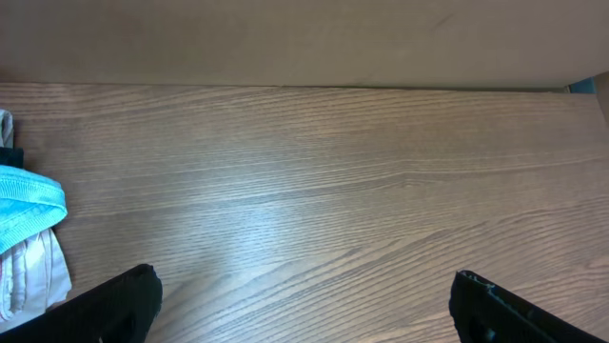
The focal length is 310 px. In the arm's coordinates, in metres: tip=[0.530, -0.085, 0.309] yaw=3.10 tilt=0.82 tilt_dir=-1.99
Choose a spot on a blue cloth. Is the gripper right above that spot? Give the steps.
Blue cloth: pixel (27, 207)
Spot straight below the gripper: (211, 267)
Offset right in the picture ≈ -0.162 m
Offset up in the picture ≈ 0.049 m
Picture right, in the arm's axes = (cos(yaw), sin(yaw)) = (cos(3.10), sin(3.10)) = (-0.999, 0.042)
Picture up, in the arm's axes = (-sin(yaw), cos(yaw)) = (-0.042, -0.999)
Move = offset right × picture right + offset up × picture up = -0.162 × (-0.999, 0.042) + 0.049 × (-0.042, -0.999) = (0.160, -0.056) m
Target = tip + move = (0.530, -0.085) + (0.160, -0.056) = (0.690, -0.141) m
Length of the move = √(0.160² + (-0.056)²) = 0.170 m
Lined up (within 0.02 m)? 0.170 ≥ 0.02, so no
